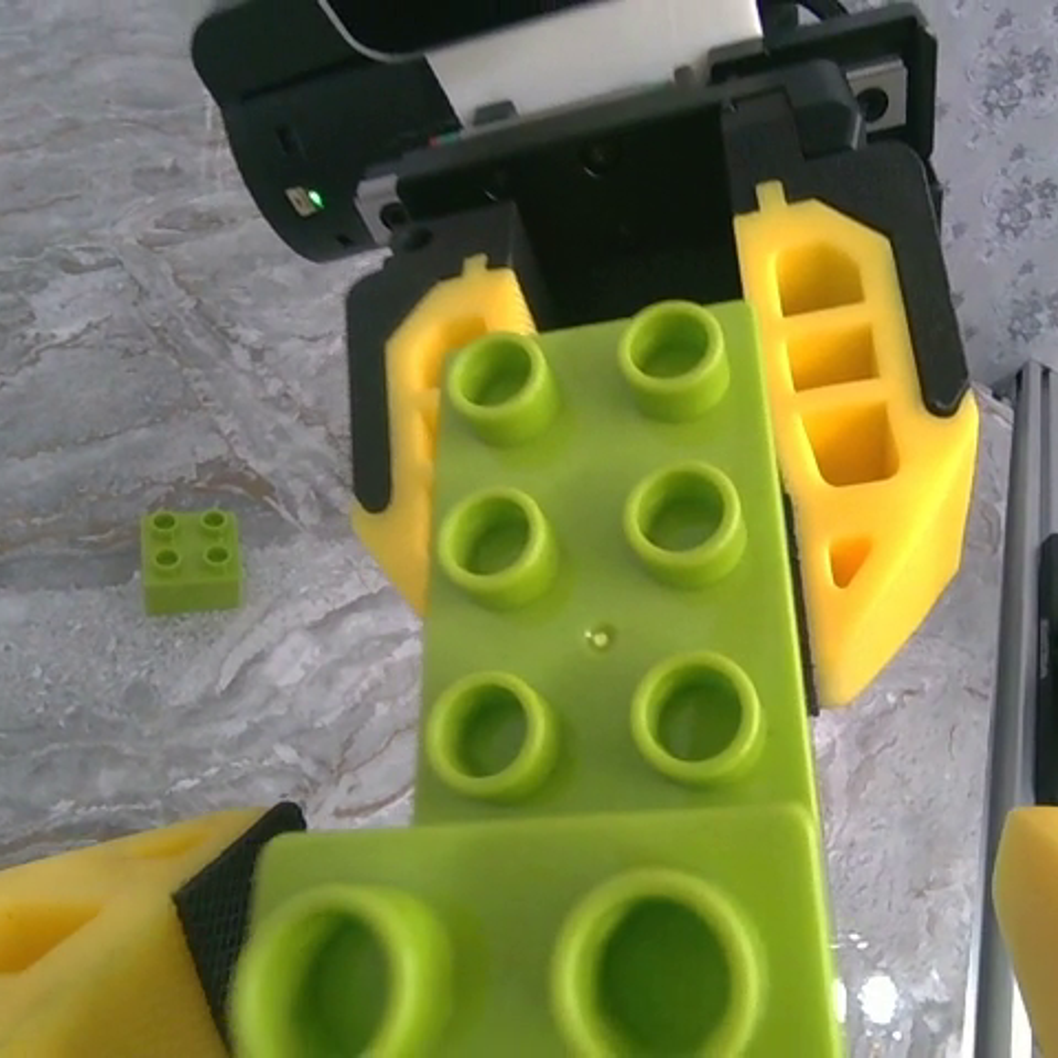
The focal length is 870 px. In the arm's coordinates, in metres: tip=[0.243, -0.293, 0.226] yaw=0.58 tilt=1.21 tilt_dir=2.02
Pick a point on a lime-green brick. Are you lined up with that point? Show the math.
Lime-green brick: pixel (613, 673)
Where the gripper would land, going straight down: (648, 855)
Gap right in the image: about -0.014 m
Gap up in the image: about 0.001 m
Image right, in the arm's axes = (cos(yaw), sin(yaw)) = (cos(0.58), sin(0.58)) = (0.836, 0.548)
Image up, in the arm's axes = (-sin(yaw), cos(yaw)) = (-0.548, 0.836)
Move = gap right * image right + gap up * image up = -0.014 * (0.836, 0.548) + 0.001 * (-0.548, 0.836) = (-0.012, -0.007) m
Target = tip + move = (0.243, -0.293) + (-0.012, -0.007) = (0.231, -0.300) m
Distance to move = sqrt((-0.012)^2 + (-0.007)^2) = 0.014 m
Lined up (within 0.02 m)? 0.014 < 0.02, so yes
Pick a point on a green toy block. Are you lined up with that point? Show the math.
Green toy block: pixel (633, 931)
Where the gripper would land, going straight down: (648, 855)
Gap right in the image: about -0.014 m
Gap up in the image: about -0.020 m
Image right, in the arm's axes = (cos(yaw), sin(yaw)) = (cos(0.58), sin(0.58)) = (0.836, 0.548)
Image up, in the arm's axes = (-sin(yaw), cos(yaw)) = (-0.548, 0.836)
Move = gap right * image right + gap up * image up = -0.014 * (0.836, 0.548) + (-0.020) * (-0.548, 0.836) = (-0.001, -0.024) m
Target = tip + move = (0.243, -0.293) + (-0.001, -0.024) = (0.242, -0.317) m
Distance to move = sqrt((-0.001)^2 + (-0.024)^2) = 0.024 m
Lined up (within 0.02 m)? 0.024 >= 0.02, so no
